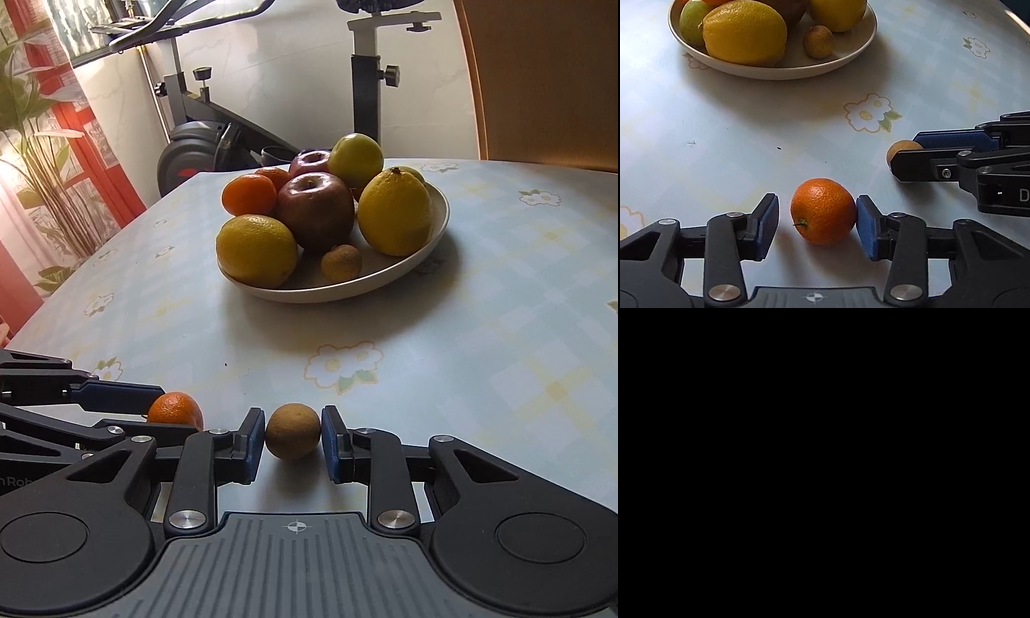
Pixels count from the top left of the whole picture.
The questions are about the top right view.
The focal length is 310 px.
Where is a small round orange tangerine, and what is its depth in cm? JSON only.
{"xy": [823, 211], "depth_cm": 13.7}
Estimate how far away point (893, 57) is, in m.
0.290
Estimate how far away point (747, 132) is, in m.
0.209
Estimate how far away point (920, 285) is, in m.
0.062
